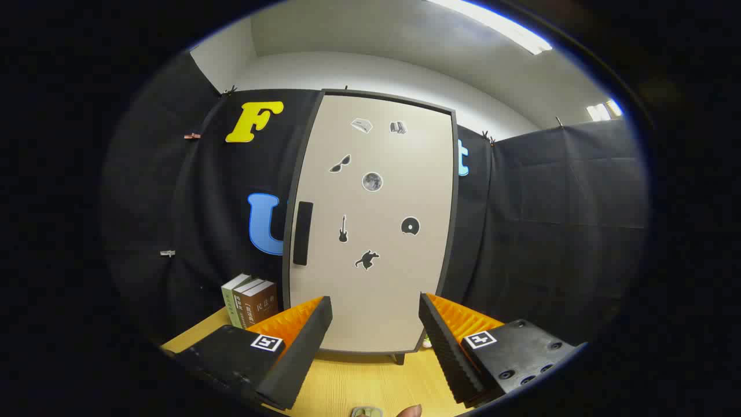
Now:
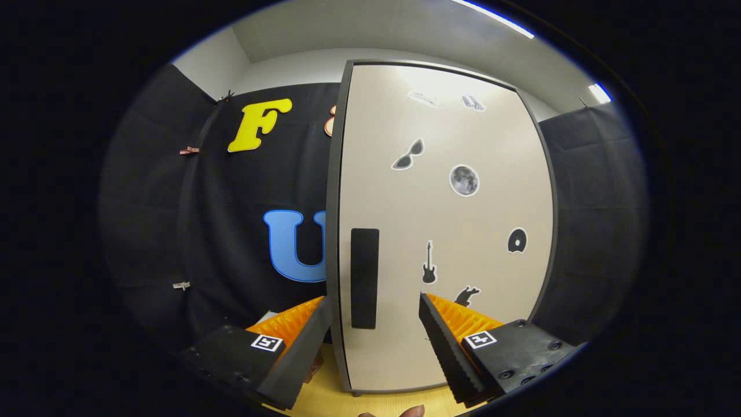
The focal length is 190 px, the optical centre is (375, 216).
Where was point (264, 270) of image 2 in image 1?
[239, 242]
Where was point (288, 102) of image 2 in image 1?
[280, 104]
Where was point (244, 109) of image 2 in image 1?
[244, 105]
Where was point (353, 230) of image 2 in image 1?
[299, 203]
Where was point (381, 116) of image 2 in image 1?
[330, 139]
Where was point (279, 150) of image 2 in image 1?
[267, 145]
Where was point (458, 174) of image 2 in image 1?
[368, 178]
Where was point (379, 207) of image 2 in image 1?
[317, 192]
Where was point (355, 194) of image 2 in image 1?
[306, 184]
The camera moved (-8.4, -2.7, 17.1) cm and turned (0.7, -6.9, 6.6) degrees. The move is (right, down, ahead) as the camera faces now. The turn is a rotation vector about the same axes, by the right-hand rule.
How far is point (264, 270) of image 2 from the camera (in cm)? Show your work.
Same point in image 1: (239, 242)
Lens distortion: too large to triangulate
Depth ≈ 67.5 cm
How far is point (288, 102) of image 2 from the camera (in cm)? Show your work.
Same point in image 1: (280, 104)
Lens distortion: too large to triangulate
Depth ≈ 68.3 cm
